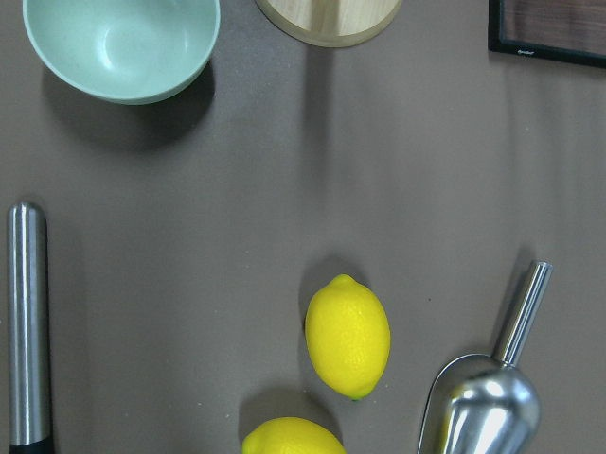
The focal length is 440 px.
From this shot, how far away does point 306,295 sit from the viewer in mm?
371

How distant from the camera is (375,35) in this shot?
40.1 centimetres

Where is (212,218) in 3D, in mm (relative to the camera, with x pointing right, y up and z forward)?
(-76, 6, 364)

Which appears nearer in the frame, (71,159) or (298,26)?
(71,159)

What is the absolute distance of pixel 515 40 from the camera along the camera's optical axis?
419 millimetres

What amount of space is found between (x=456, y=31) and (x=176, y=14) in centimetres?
25.8

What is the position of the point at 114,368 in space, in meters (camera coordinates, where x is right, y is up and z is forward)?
(-0.148, -0.112, 0.341)

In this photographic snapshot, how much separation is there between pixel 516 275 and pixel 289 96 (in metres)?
0.26

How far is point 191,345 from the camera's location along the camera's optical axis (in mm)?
352

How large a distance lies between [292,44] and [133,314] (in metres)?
0.27

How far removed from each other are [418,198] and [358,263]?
8.2 cm

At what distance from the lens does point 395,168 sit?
1.294ft

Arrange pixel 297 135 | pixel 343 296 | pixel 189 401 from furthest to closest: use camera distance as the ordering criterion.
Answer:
1. pixel 297 135
2. pixel 189 401
3. pixel 343 296

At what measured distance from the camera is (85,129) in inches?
13.95

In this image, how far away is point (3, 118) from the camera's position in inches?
13.57

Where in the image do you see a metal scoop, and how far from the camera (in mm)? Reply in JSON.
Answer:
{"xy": [484, 396], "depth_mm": 361}

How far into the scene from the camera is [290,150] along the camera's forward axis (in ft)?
1.25

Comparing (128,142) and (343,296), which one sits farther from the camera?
(128,142)
